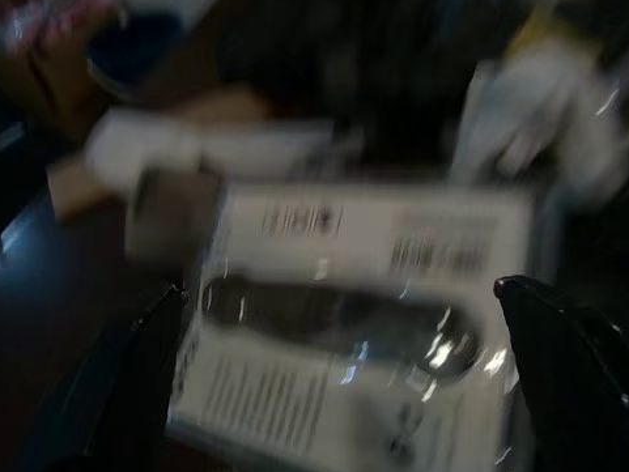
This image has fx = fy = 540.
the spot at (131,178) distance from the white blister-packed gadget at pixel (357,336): 17.0 centimetres
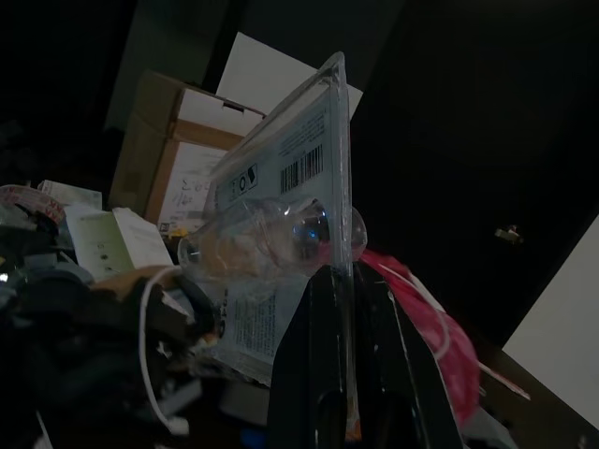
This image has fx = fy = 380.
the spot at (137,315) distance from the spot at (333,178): 20.5 centimetres
